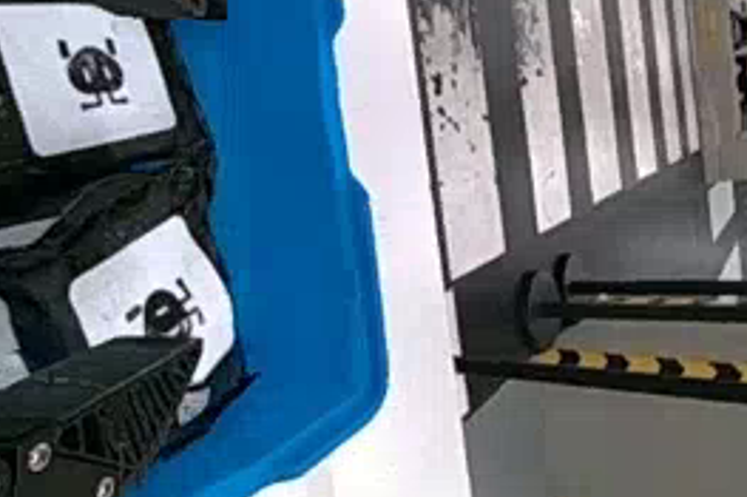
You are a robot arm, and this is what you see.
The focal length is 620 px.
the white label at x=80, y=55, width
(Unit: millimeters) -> 62
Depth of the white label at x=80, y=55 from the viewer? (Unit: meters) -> 0.243
